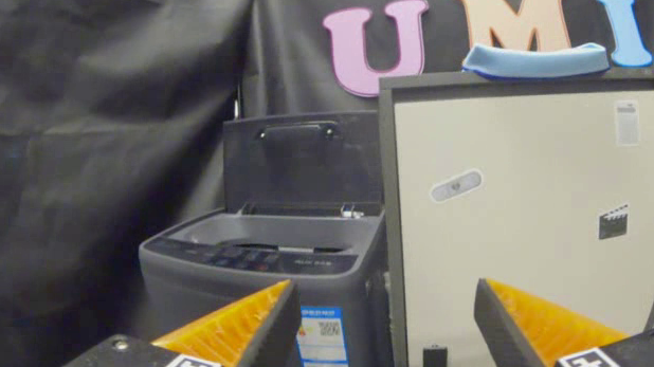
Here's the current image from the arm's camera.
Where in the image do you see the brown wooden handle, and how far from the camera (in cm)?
I don't see any brown wooden handle in this image.
is there a washing machine here
Write 1 for yes and 0 for no.
1
Locate a pale cabinet with one point.
528,249
